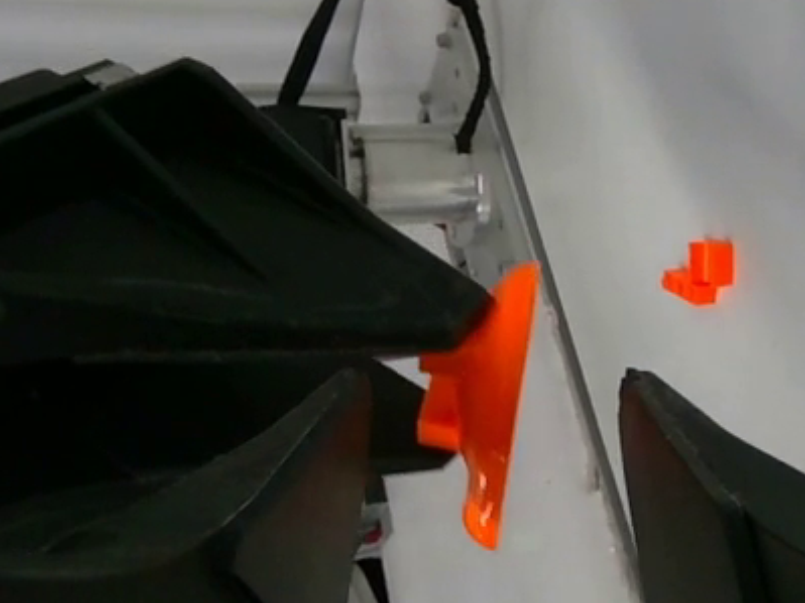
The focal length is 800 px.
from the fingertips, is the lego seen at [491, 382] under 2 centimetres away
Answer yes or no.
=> Yes
